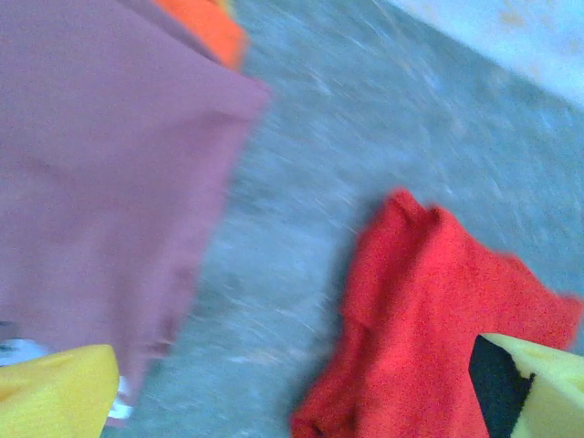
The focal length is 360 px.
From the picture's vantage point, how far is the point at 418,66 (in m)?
0.314

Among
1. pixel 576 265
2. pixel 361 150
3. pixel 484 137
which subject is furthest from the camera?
pixel 576 265

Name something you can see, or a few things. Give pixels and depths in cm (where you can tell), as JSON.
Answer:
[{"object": "red t-shirt", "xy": [429, 319], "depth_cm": 24.4}, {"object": "orange t-shirt", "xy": [208, 27]}, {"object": "maroon t-shirt", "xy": [101, 182], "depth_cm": 18.4}]

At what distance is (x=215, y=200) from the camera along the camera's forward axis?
0.778 ft

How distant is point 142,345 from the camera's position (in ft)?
0.670

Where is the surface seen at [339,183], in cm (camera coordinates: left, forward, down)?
(-4.0, 27.8, -2.8)

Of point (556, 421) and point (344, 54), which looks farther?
point (344, 54)

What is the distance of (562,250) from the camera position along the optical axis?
14.02 inches

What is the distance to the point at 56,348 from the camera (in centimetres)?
17.7

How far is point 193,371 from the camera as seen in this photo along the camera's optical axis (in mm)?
231

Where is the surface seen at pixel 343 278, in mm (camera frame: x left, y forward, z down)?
(-42, 272, 45)

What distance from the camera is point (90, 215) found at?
0.611 feet

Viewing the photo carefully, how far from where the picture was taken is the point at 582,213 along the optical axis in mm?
371

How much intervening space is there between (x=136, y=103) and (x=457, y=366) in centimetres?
26.1

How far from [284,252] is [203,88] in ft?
0.399

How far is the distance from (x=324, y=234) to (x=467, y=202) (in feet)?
0.475

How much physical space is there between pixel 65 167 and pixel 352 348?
0.663ft

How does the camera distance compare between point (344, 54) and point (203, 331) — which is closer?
point (203, 331)
